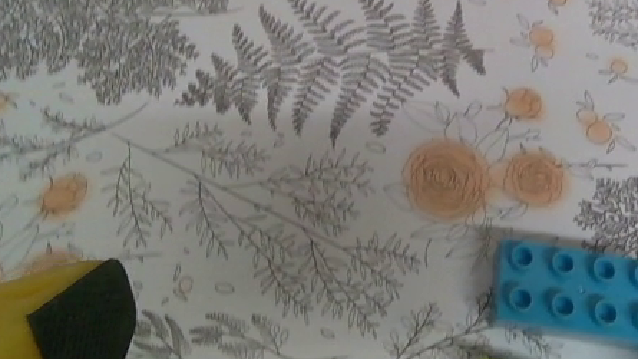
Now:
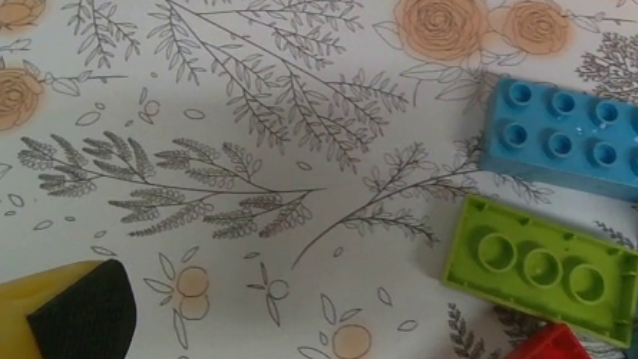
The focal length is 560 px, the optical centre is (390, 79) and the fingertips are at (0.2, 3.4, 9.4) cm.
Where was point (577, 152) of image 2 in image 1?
[580, 311]
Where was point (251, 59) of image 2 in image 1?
[274, 230]
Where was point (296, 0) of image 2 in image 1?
[312, 168]
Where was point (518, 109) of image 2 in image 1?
[521, 272]
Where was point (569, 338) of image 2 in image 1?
out of view
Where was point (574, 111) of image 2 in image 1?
[574, 270]
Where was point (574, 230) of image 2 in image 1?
out of view
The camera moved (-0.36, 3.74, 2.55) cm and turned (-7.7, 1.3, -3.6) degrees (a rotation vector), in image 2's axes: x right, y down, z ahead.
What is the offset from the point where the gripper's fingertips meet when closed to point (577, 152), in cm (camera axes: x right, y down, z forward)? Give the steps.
In image 1: (580, 311)
Lens distortion: small
Without the rotation = (580, 311) rotated by (7.7, -1.3, 3.6) degrees = (546, 236)
Disparity in y = 236 - 152 = 84 px
Pixels from centre = 236 - 79 = 157 px
Depth = (focal length * move down - pixels from centre * move ahead) / disparity = (560 * 3.74 - 157 * 2.55) / 84 = (2094.4 - 400.35) / 84 = 1694.05 / 84 = 20.2 cm
Right of the camera = (x - centre x) * depth / focal length = (577 - 390) * 20.2 / 560 = 6.7 cm
Down from the camera = (y - centre y) * depth / focal length = (152 - 79) * 20.2 / 560 = 2.6 cm
Offset = (right, down, depth) - fingertips = (6.7, 2.6, 20.2) - (0.2, 3.4, 9.4) = (6.5, -0.8, 10.8) cm
If I closed now, would that point be between the fingertips? no
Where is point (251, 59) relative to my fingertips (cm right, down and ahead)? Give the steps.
In image 1: (274, 230)
Lens distortion: small
Without the rotation = (274, 230) rotated by (7.7, -1.3, 3.6) degrees = (257, 145)
Disparity in y = 145 - 59 = 86 px
Pixels from centre = 145 - 79 = 66 px
Depth = (focal length * move down - pixels from centre * move ahead) / disparity = (560 * 3.74 - 66 * 2.55) / 86 = (2094.4 - 168.3) / 86 = 1926.1 / 86 = 22.4 cm
Right of the camera = (x - centre x) * depth / focal length = (251 - 390) * 22.4 / 560 = -5.6 cm
Down from the camera = (y - centre y) * depth / focal length = (59 - 79) * 22.4 / 560 = -0.8 cm
Offset = (right, down, depth) - fingertips = (-5.6, -0.8, 22.4) - (0.2, 3.4, 9.4) = (-5.8, -4.2, 13.0) cm
If I closed now, would that point be between the fingertips? no
